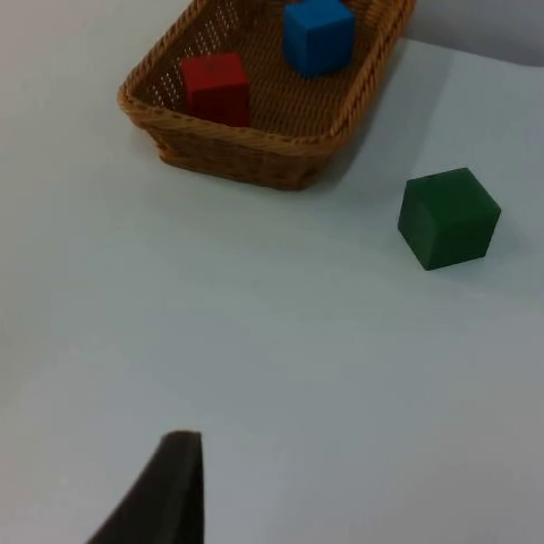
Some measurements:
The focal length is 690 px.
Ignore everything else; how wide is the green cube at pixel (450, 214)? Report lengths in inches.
Close to 2.9 in.
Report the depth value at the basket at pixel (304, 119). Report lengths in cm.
62.1 cm.
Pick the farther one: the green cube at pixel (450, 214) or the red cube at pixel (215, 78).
That would be the red cube.
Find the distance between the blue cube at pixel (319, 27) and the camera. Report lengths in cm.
The blue cube at pixel (319, 27) sits about 62.6 cm away.
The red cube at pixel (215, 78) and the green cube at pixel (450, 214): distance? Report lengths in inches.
Approximately 8.9 in.
